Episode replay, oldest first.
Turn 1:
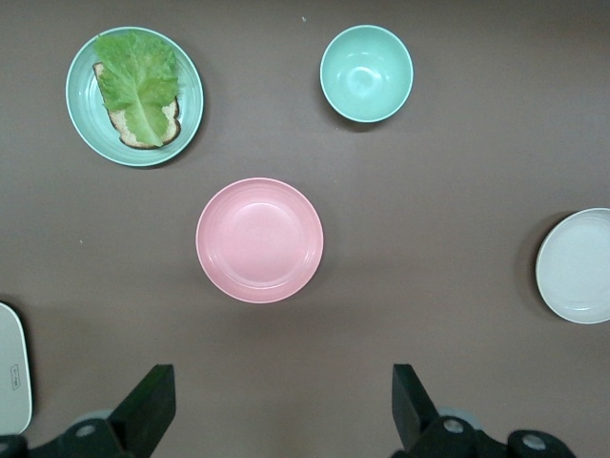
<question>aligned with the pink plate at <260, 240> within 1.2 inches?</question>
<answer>Nope</answer>
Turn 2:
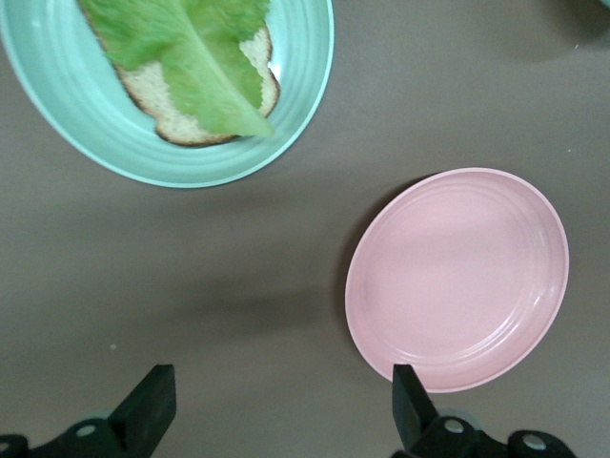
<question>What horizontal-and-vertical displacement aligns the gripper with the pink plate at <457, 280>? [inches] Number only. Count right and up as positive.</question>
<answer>(+5.6, +0.3)</answer>
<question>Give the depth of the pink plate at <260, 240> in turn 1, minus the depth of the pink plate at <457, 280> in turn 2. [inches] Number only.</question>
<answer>10.8</answer>
